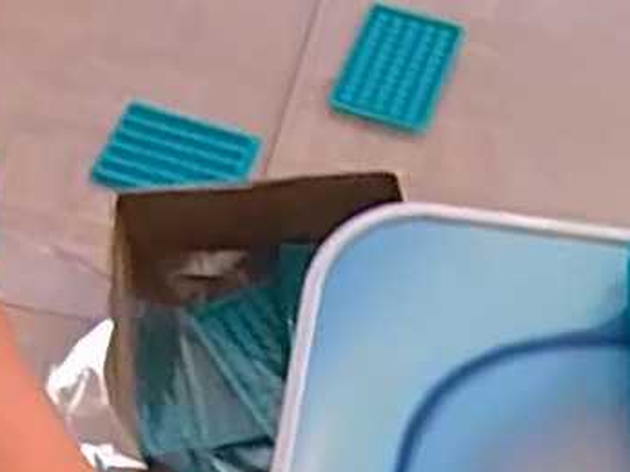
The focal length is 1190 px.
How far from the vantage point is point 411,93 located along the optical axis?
1092 mm

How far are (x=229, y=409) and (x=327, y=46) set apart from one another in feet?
1.358

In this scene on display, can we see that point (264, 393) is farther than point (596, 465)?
Yes

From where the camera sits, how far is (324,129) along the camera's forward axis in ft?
3.585

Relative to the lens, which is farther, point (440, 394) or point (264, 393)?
point (264, 393)

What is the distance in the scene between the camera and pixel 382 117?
1092mm

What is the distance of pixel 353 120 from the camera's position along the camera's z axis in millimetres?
1098

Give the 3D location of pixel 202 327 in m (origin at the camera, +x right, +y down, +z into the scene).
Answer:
(-0.086, 0.071, 0.914)

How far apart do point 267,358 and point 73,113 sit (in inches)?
13.67

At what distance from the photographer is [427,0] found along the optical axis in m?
1.158

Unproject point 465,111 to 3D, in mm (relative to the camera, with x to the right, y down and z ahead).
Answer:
(141, -115, 1116)

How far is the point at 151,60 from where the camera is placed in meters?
1.108

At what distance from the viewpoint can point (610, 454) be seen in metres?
0.375

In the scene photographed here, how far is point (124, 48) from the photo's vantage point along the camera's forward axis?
1127 millimetres

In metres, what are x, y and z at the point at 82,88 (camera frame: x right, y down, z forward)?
(-0.214, -0.135, 1.125)

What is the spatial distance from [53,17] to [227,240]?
0.365 metres

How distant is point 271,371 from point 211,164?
247mm

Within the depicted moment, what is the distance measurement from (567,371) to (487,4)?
814 mm

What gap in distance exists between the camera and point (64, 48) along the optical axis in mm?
1158

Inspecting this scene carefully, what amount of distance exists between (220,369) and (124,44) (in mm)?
384
